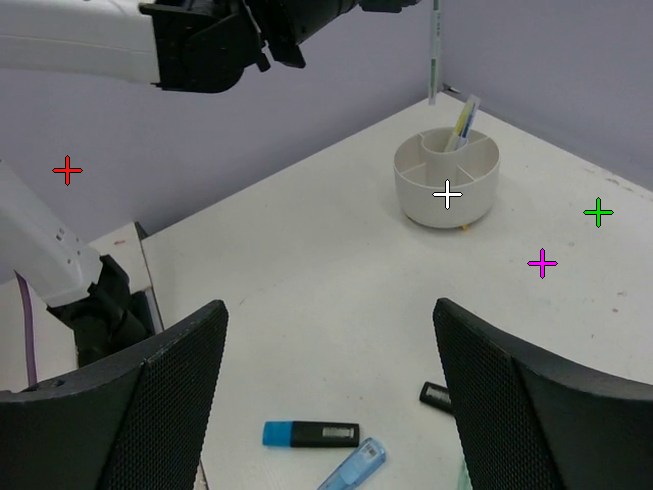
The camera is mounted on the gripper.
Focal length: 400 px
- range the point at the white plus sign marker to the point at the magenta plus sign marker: 155 millimeters
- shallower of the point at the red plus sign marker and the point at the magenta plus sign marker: the point at the magenta plus sign marker
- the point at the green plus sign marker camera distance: 566 millimeters
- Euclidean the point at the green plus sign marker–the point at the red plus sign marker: 829 millimeters
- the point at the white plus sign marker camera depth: 531 millimeters
